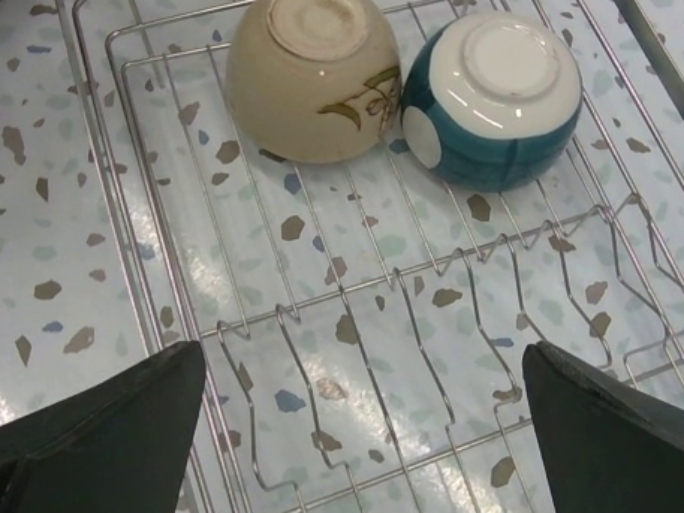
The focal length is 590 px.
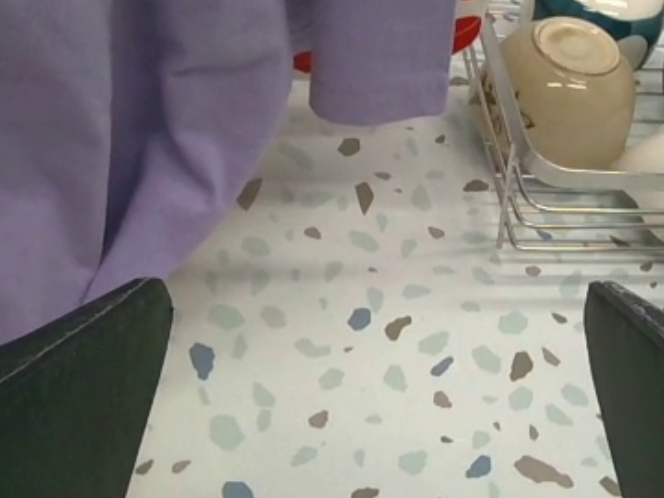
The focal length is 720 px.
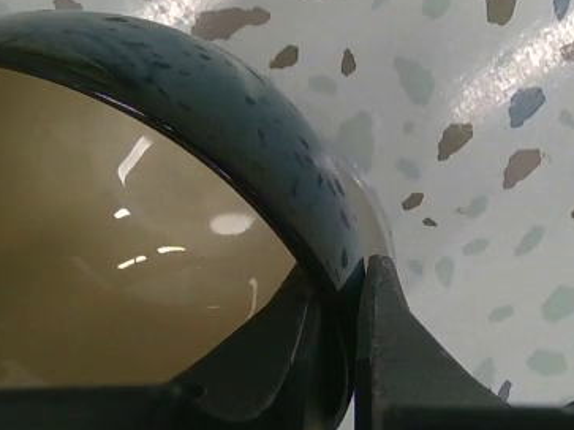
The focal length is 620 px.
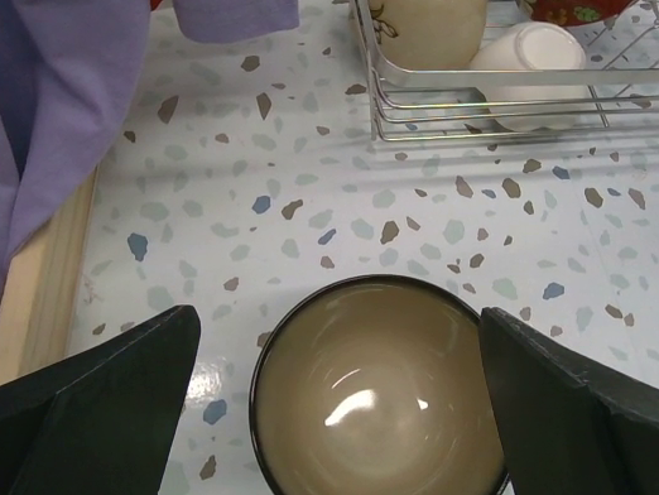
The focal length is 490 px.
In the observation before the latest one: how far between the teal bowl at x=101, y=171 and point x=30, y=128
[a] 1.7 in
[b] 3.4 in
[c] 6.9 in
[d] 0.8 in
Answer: d
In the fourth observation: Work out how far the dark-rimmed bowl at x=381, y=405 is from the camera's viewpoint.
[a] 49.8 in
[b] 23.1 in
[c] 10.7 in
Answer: c
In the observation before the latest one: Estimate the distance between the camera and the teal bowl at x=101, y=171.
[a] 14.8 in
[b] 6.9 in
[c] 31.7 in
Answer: b
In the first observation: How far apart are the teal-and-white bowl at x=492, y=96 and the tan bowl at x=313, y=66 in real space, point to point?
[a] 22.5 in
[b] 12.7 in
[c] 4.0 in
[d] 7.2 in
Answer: c
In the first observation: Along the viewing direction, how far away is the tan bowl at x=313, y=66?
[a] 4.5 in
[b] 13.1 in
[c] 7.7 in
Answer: b
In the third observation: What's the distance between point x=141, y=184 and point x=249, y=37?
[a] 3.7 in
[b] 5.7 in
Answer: a
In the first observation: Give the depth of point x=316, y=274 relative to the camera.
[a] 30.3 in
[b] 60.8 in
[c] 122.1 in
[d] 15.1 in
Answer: d
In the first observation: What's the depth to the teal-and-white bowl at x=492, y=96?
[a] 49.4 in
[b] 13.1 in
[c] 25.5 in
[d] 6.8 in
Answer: b
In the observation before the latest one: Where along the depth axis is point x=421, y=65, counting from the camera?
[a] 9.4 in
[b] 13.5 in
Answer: a
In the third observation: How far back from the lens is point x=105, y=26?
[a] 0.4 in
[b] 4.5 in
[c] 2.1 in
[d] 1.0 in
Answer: b
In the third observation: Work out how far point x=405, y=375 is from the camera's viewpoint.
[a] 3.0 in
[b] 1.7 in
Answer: a
